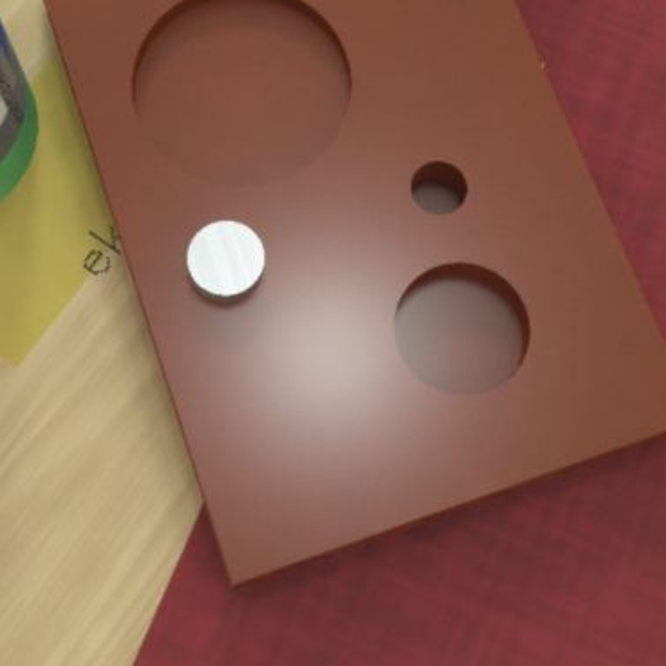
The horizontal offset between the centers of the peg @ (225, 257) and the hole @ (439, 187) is 46 millimetres.
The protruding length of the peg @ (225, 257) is 6 millimetres.
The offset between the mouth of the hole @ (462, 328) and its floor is 8 millimetres.
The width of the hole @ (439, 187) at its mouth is 11 millimetres.
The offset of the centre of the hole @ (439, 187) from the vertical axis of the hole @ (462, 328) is 29 millimetres.
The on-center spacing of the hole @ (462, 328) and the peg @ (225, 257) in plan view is 48 millimetres.
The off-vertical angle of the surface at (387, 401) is 90 degrees.
